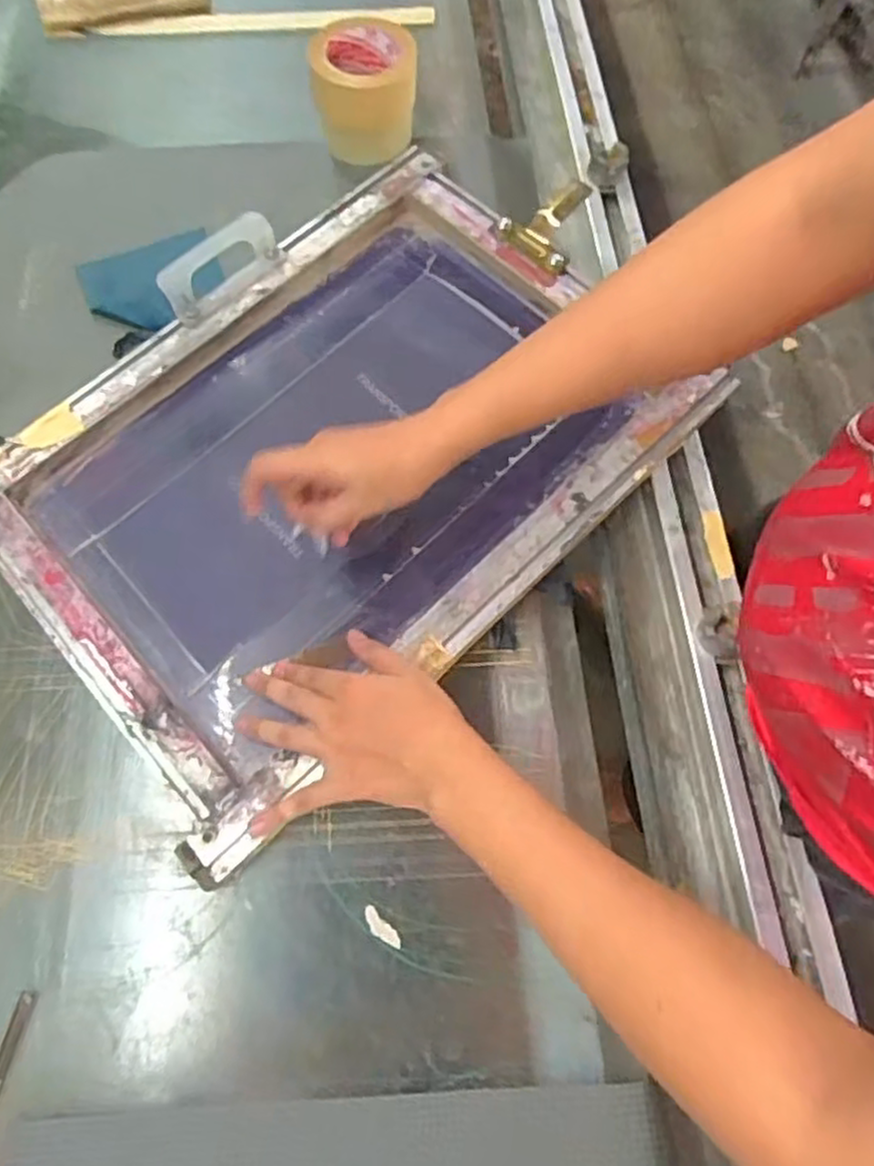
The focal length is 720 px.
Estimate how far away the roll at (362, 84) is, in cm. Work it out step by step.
Edges: (362, 19), (362, 167)
Real span ≈ 15.9 cm
Span in the image = 167 − 19 = 148 px
Distance = focal length × real span ÷ span in the image = 720 × 15.9 ÷ 148 = 77.4 cm
